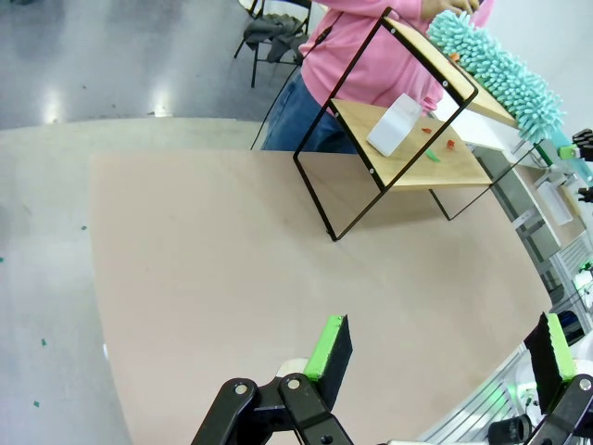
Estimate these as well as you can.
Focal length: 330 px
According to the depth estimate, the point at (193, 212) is 56.8 cm from the camera.
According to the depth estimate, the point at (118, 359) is 34.9 cm from the camera.
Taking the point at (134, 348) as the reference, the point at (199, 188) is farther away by 22.6 cm.
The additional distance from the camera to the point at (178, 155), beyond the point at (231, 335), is 11.9 cm.
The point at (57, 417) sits 80.0 cm from the camera.
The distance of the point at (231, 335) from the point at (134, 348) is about 15.4 cm.
